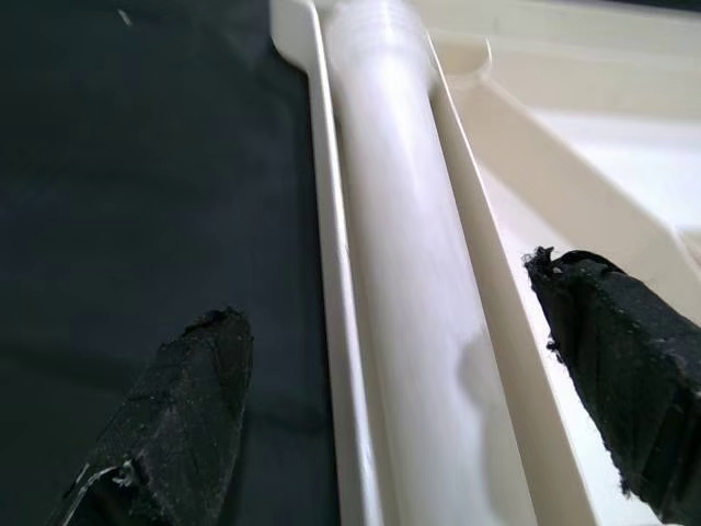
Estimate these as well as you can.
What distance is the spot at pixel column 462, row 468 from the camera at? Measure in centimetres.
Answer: 10.1
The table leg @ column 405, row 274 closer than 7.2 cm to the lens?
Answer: No.
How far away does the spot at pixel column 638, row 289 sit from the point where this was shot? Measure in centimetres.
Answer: 7.9
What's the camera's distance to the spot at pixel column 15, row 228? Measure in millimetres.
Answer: 151
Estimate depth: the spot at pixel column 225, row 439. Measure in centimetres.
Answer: 8.1
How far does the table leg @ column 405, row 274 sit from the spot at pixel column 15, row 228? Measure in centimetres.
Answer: 13.4
